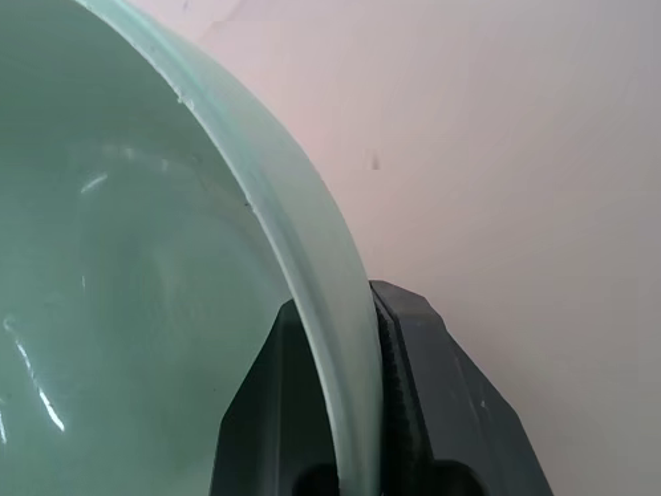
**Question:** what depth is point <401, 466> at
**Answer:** 6.3 cm or so.

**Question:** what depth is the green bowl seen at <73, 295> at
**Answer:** 12.8 cm or so.

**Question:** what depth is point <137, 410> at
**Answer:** 12.8 cm or so.

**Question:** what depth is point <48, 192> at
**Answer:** 12.1 cm or so.

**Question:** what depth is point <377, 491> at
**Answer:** 6.3 cm or so.

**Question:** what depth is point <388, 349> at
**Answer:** 7.1 cm or so.

